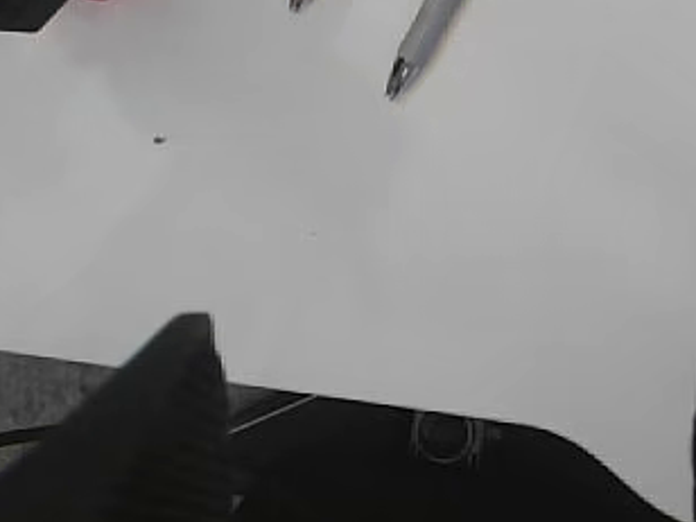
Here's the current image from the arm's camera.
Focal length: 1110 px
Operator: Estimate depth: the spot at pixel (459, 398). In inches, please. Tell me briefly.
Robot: The depth is 15.9 inches.
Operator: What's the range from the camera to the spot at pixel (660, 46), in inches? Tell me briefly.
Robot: Close to 14.8 inches.
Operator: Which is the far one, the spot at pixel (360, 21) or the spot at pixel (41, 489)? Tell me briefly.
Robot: My answer is the spot at pixel (360, 21).
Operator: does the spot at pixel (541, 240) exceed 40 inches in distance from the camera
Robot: No
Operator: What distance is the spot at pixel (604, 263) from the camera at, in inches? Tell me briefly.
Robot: It's roughly 15.1 inches from the lens.
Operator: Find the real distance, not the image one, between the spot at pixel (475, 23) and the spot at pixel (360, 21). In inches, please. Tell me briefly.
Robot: Best guess: 1.8 inches.
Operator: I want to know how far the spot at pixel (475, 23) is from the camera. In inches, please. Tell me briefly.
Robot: Roughly 15.7 inches.
